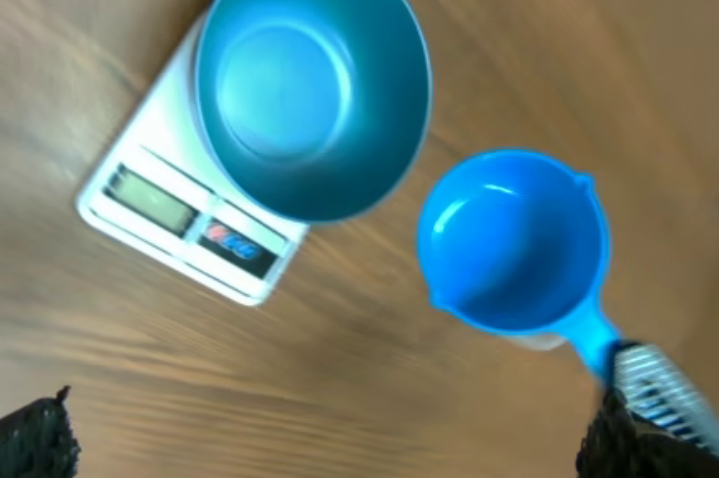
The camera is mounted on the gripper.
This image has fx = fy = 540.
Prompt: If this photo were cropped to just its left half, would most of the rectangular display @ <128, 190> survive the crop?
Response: yes

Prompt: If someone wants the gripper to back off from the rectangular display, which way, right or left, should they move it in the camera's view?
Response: right

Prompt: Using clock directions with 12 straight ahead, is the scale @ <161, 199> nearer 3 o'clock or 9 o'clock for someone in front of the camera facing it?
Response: 3 o'clock

